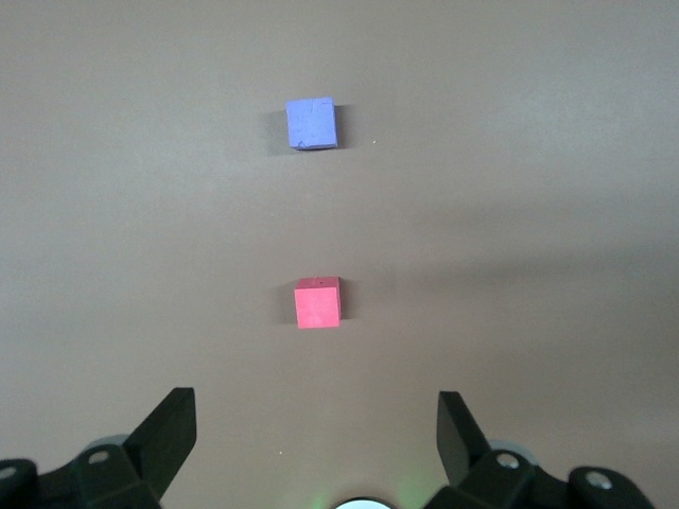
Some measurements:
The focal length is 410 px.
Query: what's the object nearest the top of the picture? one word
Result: cube
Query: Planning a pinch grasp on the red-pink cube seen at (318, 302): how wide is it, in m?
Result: Approx. 0.065 meters
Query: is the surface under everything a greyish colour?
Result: yes, the surface is a plain greyish colour.
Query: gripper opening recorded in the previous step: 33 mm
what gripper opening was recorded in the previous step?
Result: 33 mm
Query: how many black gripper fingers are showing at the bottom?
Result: two fingers
